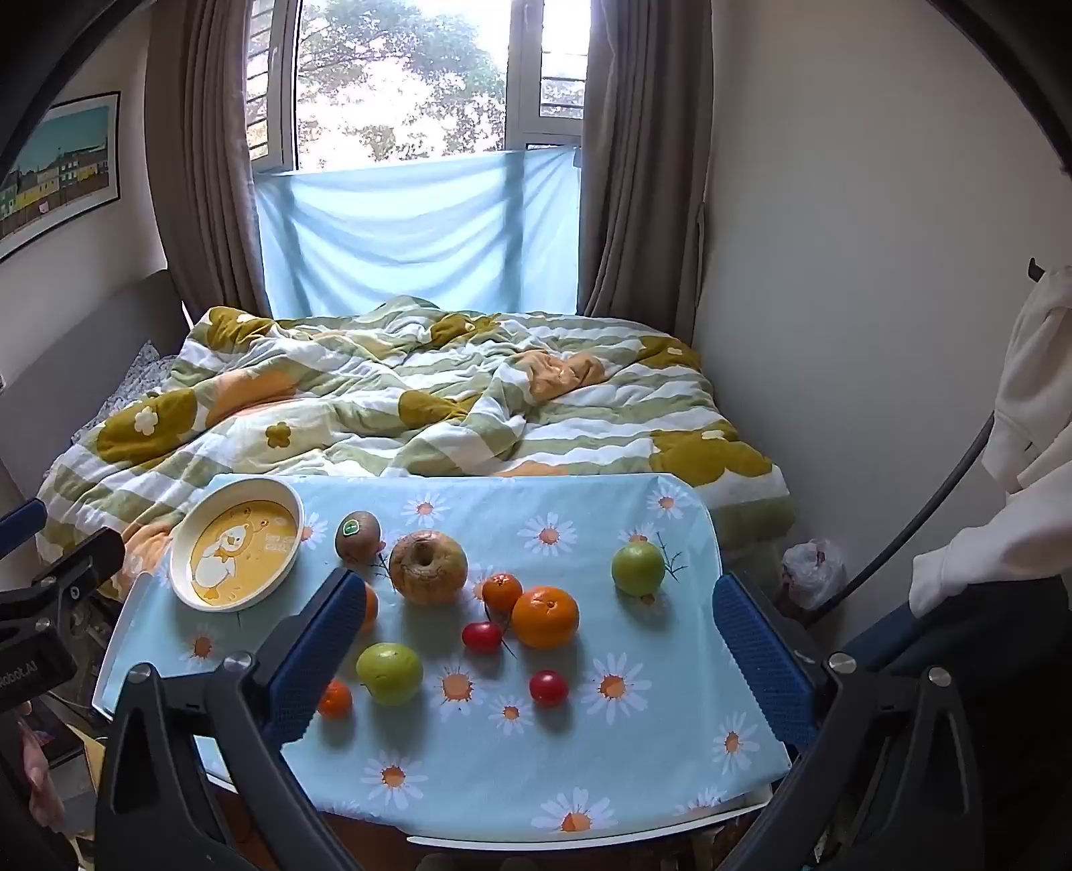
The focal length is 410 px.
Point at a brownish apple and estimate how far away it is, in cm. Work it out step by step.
Location: (427, 567)
Edges: (428, 530), (428, 606)
Size in the image = 606 - 530 = 76 px
Real size: about 6.8 cm
Depth = focal length * real size / size in the image = 410 * 6.8 / 76 = 36.7 cm
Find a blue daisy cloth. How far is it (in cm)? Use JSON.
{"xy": [604, 751], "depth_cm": 27.0}
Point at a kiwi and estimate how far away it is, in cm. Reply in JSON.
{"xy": [357, 534], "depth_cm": 39.1}
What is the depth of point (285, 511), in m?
0.440
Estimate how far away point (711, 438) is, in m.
0.706
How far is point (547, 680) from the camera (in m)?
0.298
